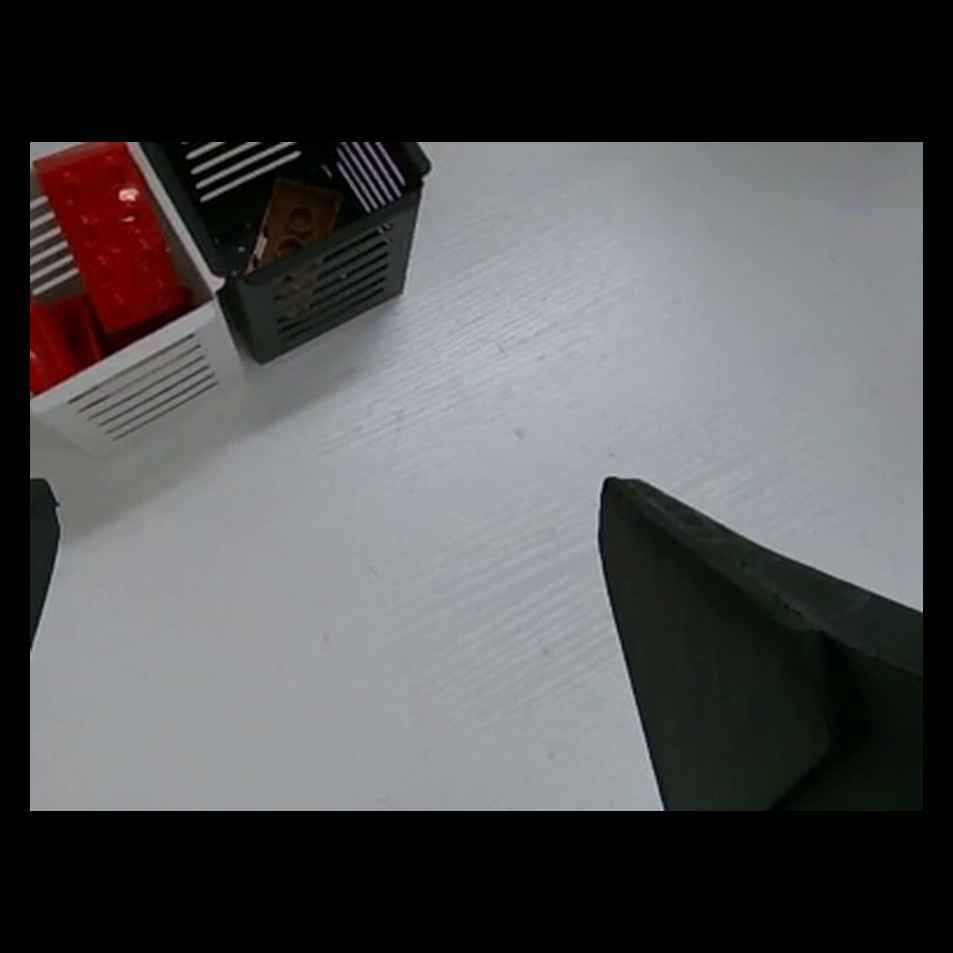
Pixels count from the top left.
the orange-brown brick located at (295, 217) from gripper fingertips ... 29.0cm
